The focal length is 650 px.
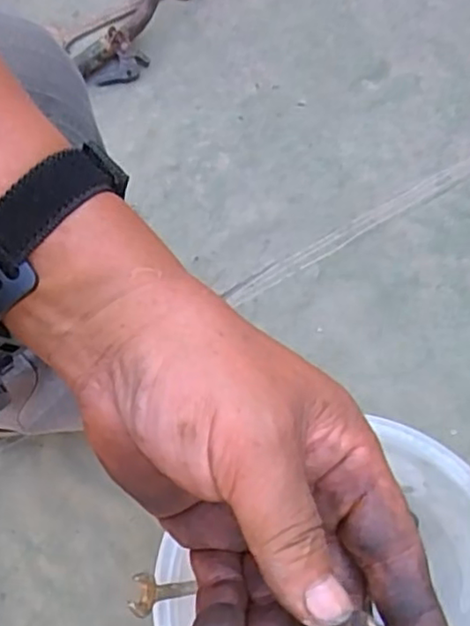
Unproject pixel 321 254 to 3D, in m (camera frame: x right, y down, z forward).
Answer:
(0.103, -0.068, 0.815)

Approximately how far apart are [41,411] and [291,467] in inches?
17.29

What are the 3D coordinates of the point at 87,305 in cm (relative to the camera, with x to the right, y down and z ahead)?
(-5.1, -0.2, 22.1)

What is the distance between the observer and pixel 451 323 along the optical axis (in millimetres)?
799

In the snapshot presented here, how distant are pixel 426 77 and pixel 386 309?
0.334m

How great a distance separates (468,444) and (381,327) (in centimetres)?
16.5

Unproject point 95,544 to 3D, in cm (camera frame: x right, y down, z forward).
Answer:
(-15.0, 25.0, 66.7)

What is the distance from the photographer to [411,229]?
2.756 ft

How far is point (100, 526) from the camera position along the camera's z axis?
0.674m

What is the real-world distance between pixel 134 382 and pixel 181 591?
433 mm

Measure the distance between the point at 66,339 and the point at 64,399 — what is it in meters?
0.370

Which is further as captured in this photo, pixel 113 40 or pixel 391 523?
pixel 113 40

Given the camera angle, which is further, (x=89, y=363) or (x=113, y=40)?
(x=113, y=40)

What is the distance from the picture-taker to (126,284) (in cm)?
22.0

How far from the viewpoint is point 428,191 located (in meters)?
0.858

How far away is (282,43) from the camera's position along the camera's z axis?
93.6 centimetres

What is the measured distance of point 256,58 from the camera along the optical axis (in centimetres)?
92.2

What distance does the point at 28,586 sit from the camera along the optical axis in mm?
649

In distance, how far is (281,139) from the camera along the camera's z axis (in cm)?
87.7

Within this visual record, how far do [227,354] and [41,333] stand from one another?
7.4 centimetres
